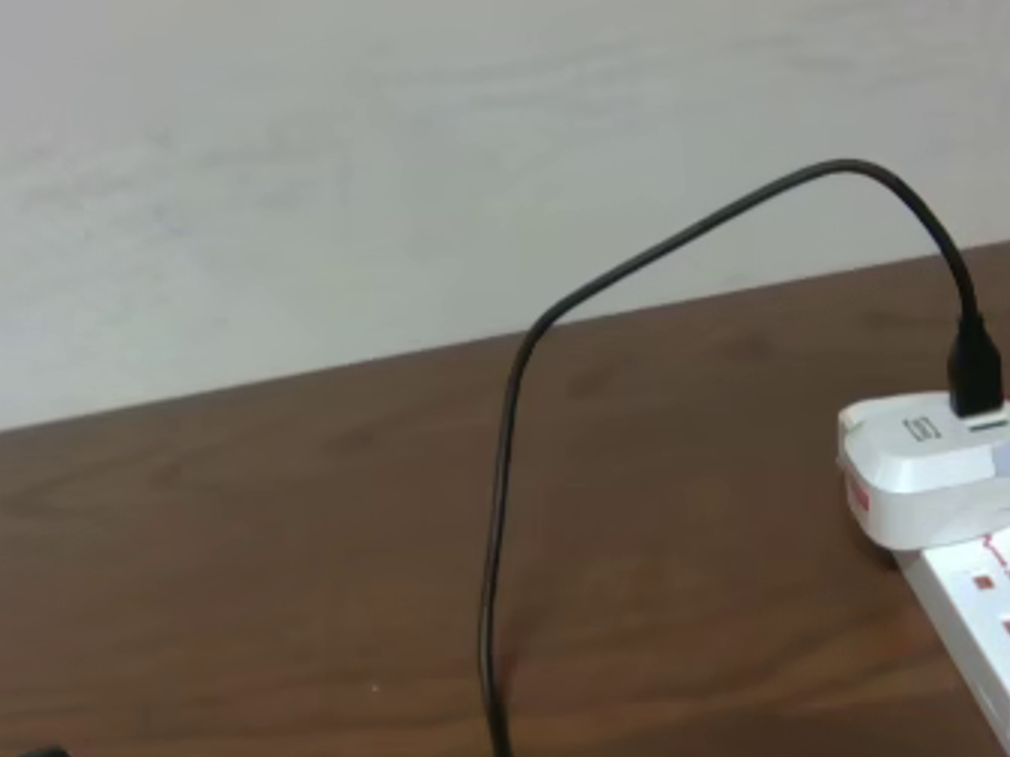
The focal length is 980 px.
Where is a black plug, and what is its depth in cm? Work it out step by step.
Pixel: (975, 383)
Edge pixels: (970, 317), (978, 412)
Size in pixels = sqrt((978 - 970)^2 + (412 - 317)^2) = 95 px
True size ≈ 3.3 cm
Depth = focal length * true size / size in pixels = 980 * 3.3 / 95 = 34.0 cm
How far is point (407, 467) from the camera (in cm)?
50.0
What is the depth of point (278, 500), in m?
0.499
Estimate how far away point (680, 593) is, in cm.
37.4
